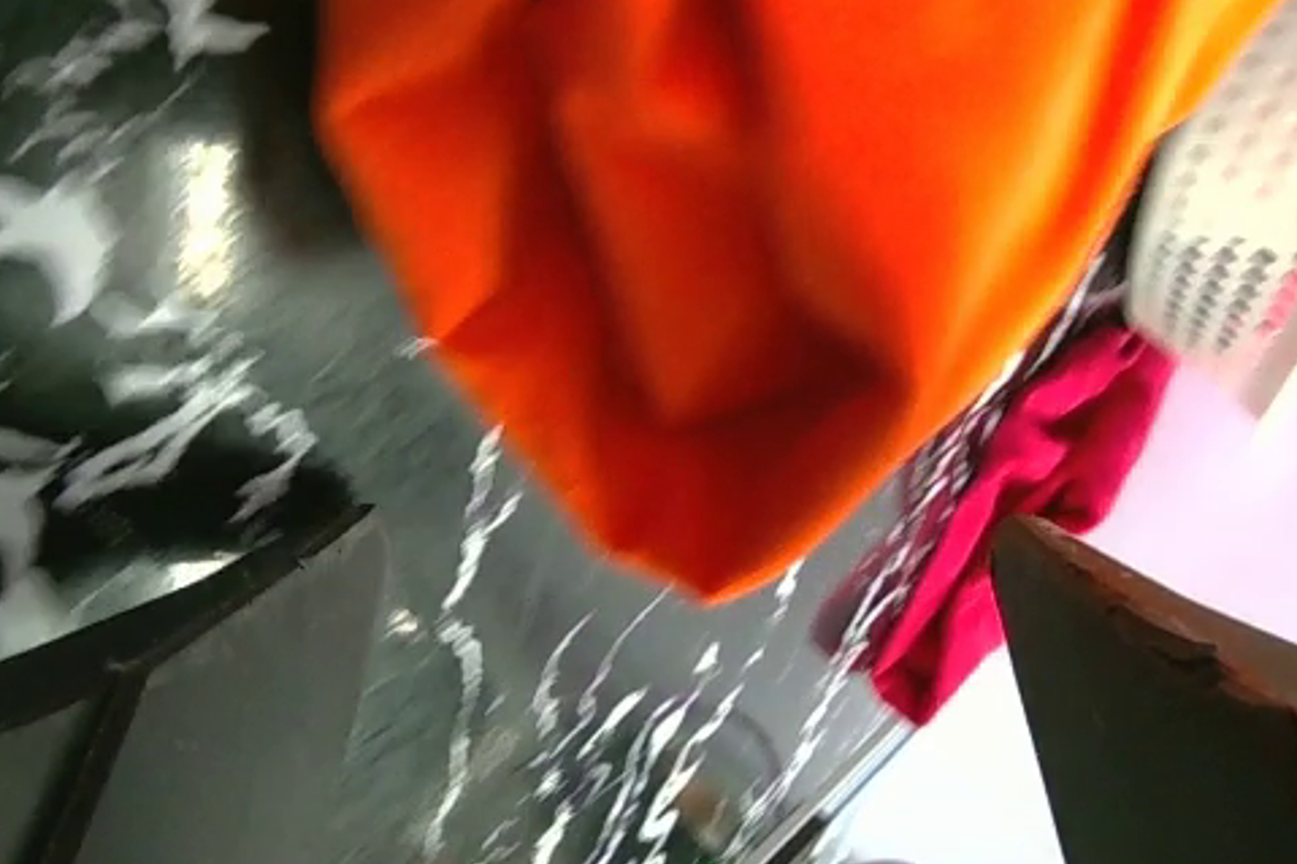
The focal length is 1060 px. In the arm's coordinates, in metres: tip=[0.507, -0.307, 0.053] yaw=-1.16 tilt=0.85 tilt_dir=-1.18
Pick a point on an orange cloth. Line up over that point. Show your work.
Orange cloth: pixel (762, 58)
Going straight down, the gripper lands at: (515, 396)
Offset right in the image ≈ 0.008 m
Offset up in the image ≈ 0.072 m
Image right, in the arm's axes = (cos(yaw), sin(yaw)) = (cos(-1.16), sin(-1.16)) = (0.399, -0.917)
Image up, in the arm's axes = (-sin(yaw), cos(yaw)) = (0.917, 0.399)
Move = offset right × image right + offset up × image up = 0.008 × (0.399, -0.917) + 0.072 × (0.917, 0.399) = (0.069, 0.021) m
Goal = tip + move = (0.507, -0.307) + (0.069, 0.021) = (0.576, -0.286) m
Distance to move = √(0.069² + 0.021²) = 0.072 m
Lined up before the move (within 0.02 m)? 0.072 ≥ 0.02, so no
